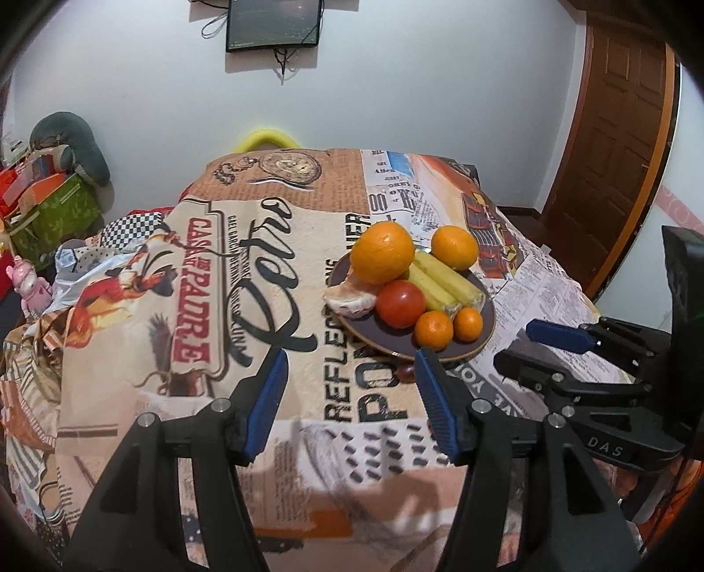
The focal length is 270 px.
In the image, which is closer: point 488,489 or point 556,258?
point 488,489

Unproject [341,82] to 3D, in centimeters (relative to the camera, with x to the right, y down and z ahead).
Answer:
(-5.1, -93.0, 99.8)

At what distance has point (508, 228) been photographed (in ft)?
1.570

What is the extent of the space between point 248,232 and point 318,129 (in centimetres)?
102.7

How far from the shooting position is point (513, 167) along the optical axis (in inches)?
61.68

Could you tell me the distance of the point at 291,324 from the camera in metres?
0.261

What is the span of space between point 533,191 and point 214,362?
94.26 inches

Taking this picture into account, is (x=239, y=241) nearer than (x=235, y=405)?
No

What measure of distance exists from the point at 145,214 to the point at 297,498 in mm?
791

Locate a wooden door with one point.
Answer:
(616,145)

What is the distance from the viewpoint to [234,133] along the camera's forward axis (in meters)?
1.025

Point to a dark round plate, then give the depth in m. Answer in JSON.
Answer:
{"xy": [488, 312], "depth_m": 0.284}

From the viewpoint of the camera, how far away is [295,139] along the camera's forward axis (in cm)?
114.1

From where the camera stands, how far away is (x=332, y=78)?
97.7cm

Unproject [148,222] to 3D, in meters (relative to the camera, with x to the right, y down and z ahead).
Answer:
(-0.569, -0.170, 0.582)

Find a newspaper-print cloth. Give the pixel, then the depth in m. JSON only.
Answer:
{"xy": [198, 308], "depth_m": 0.251}

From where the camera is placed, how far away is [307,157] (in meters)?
0.539

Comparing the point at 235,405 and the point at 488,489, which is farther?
the point at 235,405

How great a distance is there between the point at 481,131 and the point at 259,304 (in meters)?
1.667

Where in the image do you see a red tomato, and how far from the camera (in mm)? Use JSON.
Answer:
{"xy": [399, 303], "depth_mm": 246}

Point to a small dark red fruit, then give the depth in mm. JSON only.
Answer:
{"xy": [405, 373], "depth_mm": 227}

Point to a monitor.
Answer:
(273, 22)

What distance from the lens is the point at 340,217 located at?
42.5 centimetres
